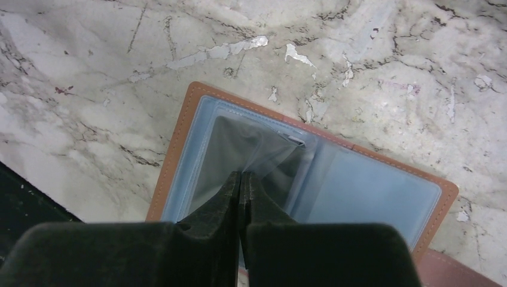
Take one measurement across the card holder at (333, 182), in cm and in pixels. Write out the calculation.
True size ≈ 16.7 cm
Edge pixels: (168, 149), (431, 238)
Size in pixels = √((431 - 168)² + (238 - 149)²) = 278 px
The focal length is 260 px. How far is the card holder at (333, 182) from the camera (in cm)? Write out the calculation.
Distance = focal length · true size / size in pixels = 260 · 16.7 / 278 = 15.6 cm
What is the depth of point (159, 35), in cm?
15.8
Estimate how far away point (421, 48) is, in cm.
13.6
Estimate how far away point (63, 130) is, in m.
0.18
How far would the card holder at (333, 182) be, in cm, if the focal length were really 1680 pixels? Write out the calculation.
Distance = focal length · true size / size in pixels = 1680 · 16.7 / 278 = 100.9 cm
